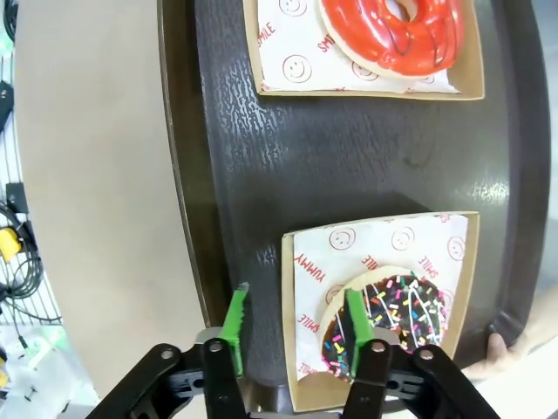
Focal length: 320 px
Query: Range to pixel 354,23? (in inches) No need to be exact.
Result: 6 inches.
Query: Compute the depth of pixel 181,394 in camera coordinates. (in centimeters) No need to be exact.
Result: 9 centimeters.
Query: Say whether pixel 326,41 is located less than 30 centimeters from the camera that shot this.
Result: Yep.
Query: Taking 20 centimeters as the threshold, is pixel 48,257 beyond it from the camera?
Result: Yep.
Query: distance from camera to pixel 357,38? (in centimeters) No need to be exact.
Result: 15 centimeters.
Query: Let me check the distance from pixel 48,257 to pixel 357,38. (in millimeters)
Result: 468 millimeters.
